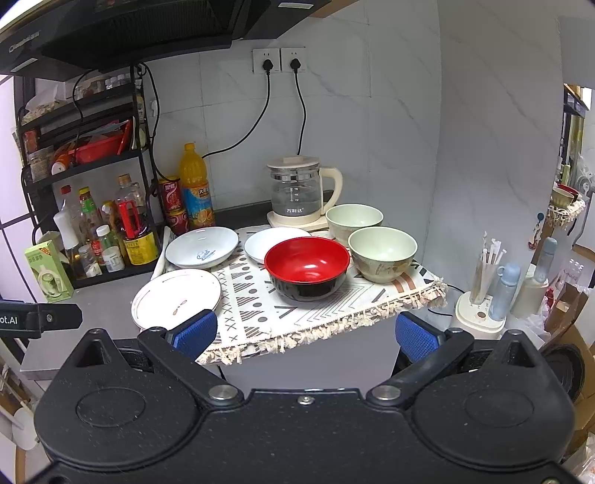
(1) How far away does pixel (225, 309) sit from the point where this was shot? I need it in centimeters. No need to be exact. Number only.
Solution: 51
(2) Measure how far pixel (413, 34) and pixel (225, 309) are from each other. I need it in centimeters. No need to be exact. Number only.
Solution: 114
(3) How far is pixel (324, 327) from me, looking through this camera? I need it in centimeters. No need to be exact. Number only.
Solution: 49
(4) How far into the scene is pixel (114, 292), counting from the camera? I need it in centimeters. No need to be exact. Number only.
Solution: 56
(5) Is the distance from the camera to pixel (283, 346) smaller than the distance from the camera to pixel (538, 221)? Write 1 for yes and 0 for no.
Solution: 1
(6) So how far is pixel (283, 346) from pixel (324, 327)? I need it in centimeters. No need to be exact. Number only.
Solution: 8
